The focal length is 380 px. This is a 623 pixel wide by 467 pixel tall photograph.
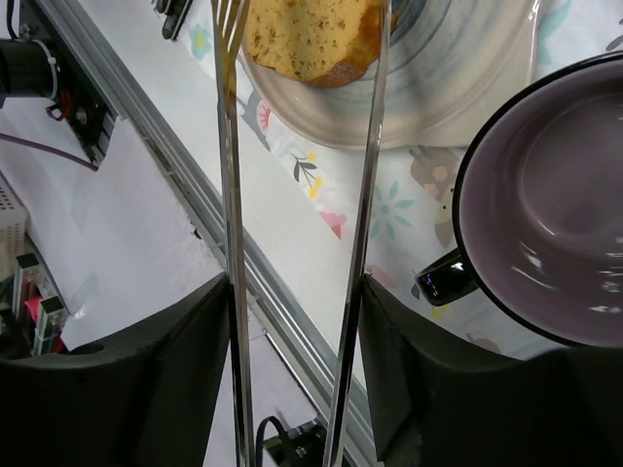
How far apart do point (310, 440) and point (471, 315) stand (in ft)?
0.719

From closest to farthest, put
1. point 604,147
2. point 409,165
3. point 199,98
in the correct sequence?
point 604,147 < point 409,165 < point 199,98

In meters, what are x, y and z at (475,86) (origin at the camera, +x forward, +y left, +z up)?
(0.183, -0.079, 0.074)

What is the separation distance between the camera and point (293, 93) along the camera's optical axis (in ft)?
0.836

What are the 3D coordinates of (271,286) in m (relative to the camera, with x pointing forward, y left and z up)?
(0.340, 0.036, -0.042)

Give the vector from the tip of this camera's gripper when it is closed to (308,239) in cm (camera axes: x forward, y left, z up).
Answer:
(14.7, -0.3, 1.6)

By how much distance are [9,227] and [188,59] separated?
2.099 feet

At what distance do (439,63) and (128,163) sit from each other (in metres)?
0.363

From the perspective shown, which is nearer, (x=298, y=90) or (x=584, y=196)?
(x=584, y=196)

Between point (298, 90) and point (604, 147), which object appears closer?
point (604, 147)

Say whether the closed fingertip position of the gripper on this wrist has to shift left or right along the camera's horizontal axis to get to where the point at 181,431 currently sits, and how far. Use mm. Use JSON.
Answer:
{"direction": "left", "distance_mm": 25}

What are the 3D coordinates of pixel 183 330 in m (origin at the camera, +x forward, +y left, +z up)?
(0.090, 0.031, -0.022)

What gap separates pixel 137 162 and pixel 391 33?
321 millimetres

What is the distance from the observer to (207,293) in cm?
11.7

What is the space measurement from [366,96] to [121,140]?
1.061ft

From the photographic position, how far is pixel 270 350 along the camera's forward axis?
36.2 cm

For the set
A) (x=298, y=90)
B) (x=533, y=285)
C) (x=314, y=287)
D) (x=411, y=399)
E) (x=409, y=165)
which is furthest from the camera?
(x=314, y=287)

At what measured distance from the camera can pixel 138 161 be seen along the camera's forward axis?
418 mm

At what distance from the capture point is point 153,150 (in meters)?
0.396

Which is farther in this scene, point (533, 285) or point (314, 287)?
point (314, 287)

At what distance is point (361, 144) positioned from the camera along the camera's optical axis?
231 millimetres

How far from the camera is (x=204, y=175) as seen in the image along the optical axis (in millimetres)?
354

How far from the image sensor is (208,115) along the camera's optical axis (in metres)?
0.327

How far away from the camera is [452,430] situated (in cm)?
5.8

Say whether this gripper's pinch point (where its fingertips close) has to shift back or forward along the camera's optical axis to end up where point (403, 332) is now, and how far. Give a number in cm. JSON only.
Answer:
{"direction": "back", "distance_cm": 6.1}

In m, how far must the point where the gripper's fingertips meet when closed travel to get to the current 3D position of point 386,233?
0.118

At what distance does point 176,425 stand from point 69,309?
790mm
